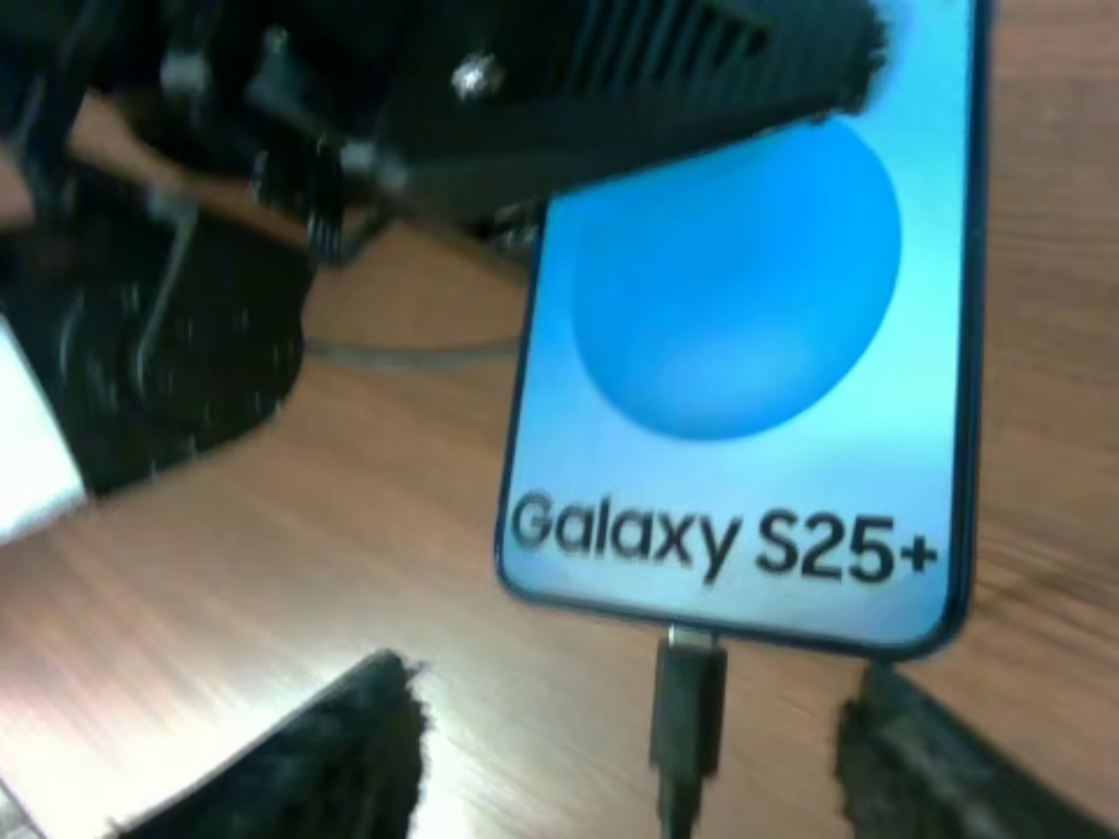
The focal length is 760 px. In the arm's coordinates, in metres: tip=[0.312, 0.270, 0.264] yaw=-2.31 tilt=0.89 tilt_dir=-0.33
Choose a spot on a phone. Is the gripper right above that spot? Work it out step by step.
Phone: at (740, 502)
Where the gripper would land: (717, 699)
Offset right in the image ≈ 0.011 m
Offset up in the image ≈ 0.026 m
Image right, in the arm's axes = (cos(yaw), sin(yaw)) = (cos(-2.31), sin(-2.31)) = (-0.674, -0.739)
Image up, in the arm's axes = (-sin(yaw), cos(yaw)) = (0.739, -0.674)
Move = offset right · image right + offset up · image up = 0.011 · (-0.674, -0.739) + 0.026 · (0.739, -0.674) = (0.012, -0.026) m
Target = tip + move = (0.312, 0.270) + (0.012, -0.026) = (0.324, 0.244) m
Length of the move = √(0.012² + (-0.026)²) = 0.029 m
Lined up (within 0.02 m)? 0.029 ≥ 0.02, so no
